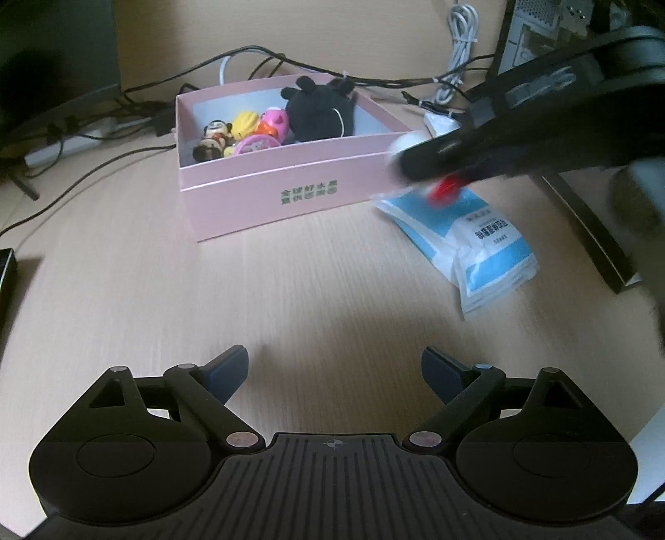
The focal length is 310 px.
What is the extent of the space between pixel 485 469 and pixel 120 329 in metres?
0.22

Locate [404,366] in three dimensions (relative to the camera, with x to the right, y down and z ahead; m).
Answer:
(0.043, 0.057, 0.181)

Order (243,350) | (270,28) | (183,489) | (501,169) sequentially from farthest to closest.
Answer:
(270,28)
(243,350)
(501,169)
(183,489)

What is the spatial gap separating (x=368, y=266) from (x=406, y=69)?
386 millimetres

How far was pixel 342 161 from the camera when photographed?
0.23m

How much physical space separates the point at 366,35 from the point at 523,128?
1.360 feet

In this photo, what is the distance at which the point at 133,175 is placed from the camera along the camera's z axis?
0.945 feet

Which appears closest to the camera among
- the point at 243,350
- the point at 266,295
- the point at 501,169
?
the point at 501,169

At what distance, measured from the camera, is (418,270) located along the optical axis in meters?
0.23

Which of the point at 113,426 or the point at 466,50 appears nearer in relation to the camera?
the point at 113,426

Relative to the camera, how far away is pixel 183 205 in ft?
0.85

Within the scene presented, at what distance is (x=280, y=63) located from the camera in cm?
34.5

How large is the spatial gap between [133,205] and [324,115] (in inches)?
8.30

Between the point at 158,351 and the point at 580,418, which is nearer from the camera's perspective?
the point at 580,418

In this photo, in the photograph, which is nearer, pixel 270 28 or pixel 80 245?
pixel 80 245

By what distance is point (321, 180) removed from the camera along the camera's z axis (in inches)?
9.22

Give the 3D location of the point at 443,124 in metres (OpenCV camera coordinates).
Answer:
(0.155, -0.210, 0.384)

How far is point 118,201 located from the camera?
0.26 m

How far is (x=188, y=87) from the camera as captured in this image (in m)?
0.36

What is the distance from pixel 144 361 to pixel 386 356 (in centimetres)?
15.4

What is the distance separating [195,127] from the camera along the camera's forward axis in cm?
32.0

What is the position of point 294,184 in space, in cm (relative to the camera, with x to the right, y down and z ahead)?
(-2.9, -6.7, 22.7)

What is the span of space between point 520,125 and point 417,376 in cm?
14.7
